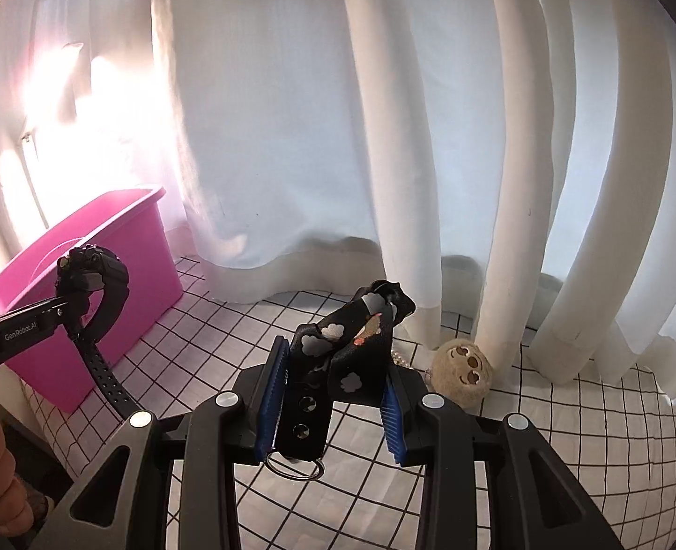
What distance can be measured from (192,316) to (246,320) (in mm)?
94

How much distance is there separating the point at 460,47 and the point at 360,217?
240 mm

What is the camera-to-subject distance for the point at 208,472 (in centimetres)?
4.8

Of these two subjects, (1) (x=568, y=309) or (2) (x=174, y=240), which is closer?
(1) (x=568, y=309)

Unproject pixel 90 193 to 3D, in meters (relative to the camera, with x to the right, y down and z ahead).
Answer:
(-0.577, -0.195, 0.469)

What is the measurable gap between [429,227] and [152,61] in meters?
0.476

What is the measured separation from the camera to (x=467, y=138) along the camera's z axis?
252 millimetres

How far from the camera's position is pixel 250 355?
1.126 ft

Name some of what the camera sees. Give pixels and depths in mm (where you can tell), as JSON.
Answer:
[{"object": "checked cloth", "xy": [586, 449]}, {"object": "black patterned fabric keychain", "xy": [351, 335], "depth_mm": 106}, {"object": "pink tub", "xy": [144, 245], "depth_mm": 335}, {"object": "metal ring", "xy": [294, 468]}, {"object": "white curtains", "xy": [421, 146], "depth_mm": 200}, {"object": "round plush toy", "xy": [463, 367], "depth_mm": 264}]

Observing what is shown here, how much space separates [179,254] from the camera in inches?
21.18

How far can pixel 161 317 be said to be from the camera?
0.399 m

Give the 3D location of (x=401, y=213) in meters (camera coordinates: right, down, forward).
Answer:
(0.055, -0.054, 0.245)

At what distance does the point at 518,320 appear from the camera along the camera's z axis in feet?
0.745

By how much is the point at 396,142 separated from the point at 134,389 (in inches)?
16.42

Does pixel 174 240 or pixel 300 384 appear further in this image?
pixel 174 240

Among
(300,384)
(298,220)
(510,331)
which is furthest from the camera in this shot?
(298,220)

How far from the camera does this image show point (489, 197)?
272 mm

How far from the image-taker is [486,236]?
0.979ft
